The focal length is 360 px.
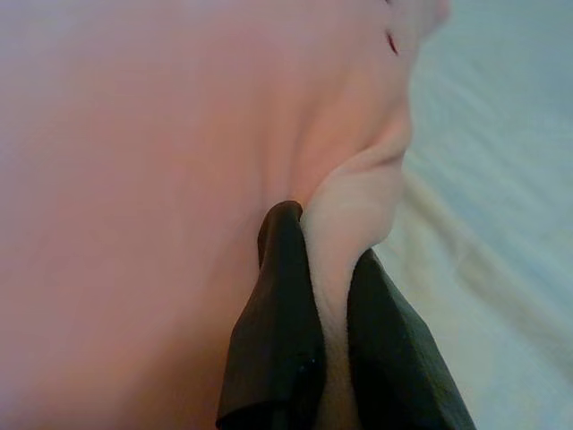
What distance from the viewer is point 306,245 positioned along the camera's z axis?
2.93 inches

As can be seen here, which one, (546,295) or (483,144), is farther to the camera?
(483,144)

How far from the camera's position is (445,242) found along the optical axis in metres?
0.252

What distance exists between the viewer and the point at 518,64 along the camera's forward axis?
1.393 ft

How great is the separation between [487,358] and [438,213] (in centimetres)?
10.2

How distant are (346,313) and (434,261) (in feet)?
0.653

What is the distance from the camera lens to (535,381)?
0.672ft

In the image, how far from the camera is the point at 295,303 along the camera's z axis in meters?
0.060

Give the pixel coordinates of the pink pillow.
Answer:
(162, 178)

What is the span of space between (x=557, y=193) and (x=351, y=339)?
326mm

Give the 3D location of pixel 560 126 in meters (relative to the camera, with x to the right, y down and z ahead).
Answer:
(0.276, -0.086, 0.362)

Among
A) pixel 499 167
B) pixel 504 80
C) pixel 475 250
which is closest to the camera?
pixel 475 250

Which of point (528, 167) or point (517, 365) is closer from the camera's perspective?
point (517, 365)

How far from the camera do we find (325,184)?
10.0 centimetres

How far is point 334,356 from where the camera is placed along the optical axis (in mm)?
61

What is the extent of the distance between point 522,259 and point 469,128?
0.454ft

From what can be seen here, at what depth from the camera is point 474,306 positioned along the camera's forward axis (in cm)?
22.6

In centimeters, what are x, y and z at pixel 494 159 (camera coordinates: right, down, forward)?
(18.3, -4.6, 31.6)
